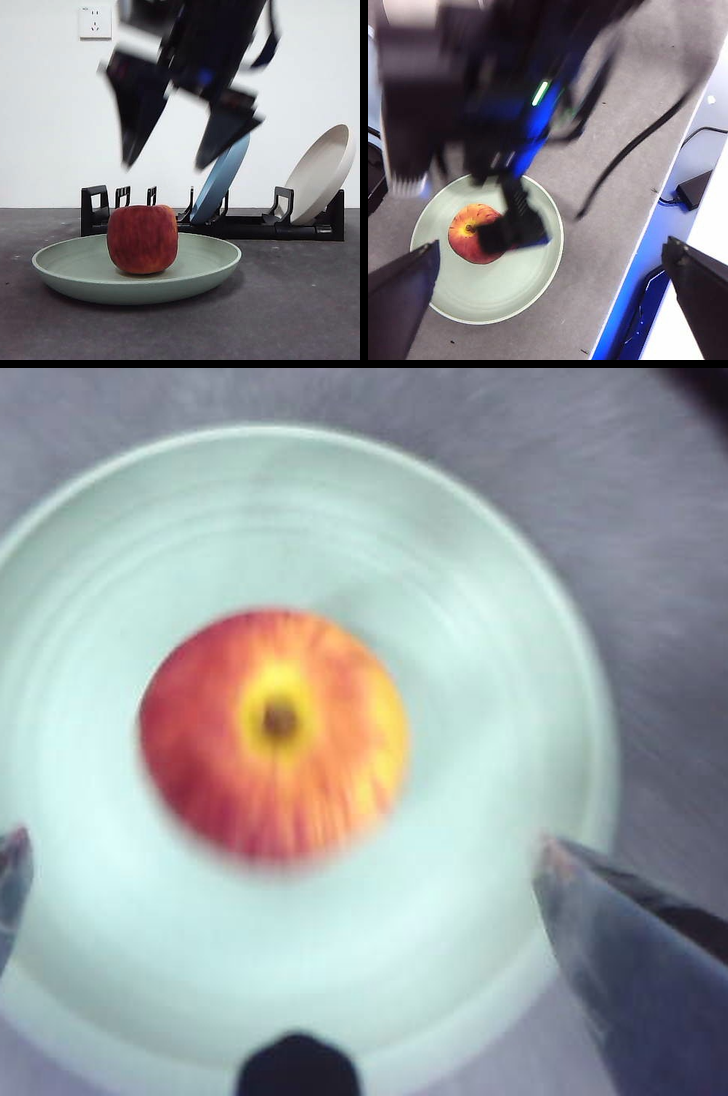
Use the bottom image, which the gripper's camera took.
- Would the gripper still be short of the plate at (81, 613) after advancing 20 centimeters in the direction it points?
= no
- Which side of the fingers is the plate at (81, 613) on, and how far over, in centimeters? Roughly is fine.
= left by 7
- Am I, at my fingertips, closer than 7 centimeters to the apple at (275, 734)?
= yes
